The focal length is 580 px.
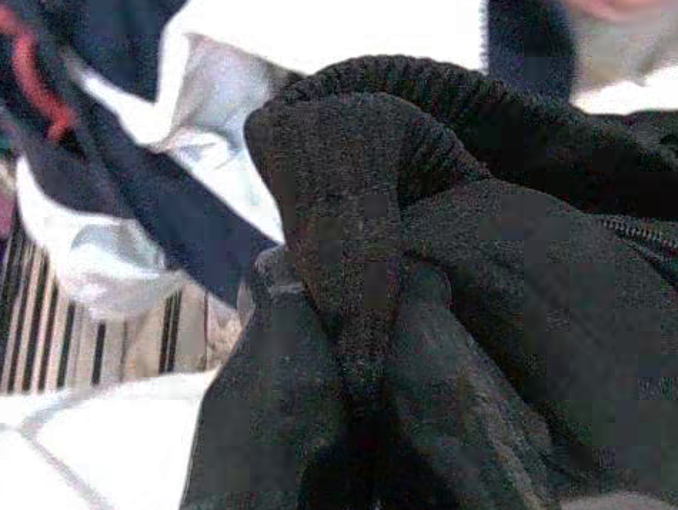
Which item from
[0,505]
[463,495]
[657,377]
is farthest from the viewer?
[0,505]

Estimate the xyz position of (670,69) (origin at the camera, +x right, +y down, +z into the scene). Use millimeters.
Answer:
(429, -242, 770)

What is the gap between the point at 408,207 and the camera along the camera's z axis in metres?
0.096

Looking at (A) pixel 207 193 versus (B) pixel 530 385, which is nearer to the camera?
(B) pixel 530 385

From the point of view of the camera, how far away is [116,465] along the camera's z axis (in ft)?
0.819

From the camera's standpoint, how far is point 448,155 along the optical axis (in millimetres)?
96

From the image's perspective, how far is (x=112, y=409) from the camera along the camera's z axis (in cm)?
27.9

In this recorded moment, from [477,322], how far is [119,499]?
8.04 inches

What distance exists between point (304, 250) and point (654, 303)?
0.058 m

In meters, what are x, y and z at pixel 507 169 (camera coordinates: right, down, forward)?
(0.032, -0.017, 0.113)

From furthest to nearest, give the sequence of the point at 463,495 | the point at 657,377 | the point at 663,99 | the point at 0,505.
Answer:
the point at 663,99
the point at 0,505
the point at 657,377
the point at 463,495

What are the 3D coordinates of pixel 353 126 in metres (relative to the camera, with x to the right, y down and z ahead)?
(0.002, -0.018, 0.079)

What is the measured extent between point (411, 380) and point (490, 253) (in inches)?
1.35

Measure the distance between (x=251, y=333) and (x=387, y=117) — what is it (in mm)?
36

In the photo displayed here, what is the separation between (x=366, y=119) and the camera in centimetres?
8.1

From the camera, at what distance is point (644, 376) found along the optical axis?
90 mm

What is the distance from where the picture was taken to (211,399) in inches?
2.45

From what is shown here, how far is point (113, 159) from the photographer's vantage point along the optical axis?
24.1 cm

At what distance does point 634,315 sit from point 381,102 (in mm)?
51

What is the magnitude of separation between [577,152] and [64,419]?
0.820 ft

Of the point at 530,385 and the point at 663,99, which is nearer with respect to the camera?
the point at 530,385

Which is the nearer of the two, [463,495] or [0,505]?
[463,495]

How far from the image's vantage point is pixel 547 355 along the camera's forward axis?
9.0 centimetres
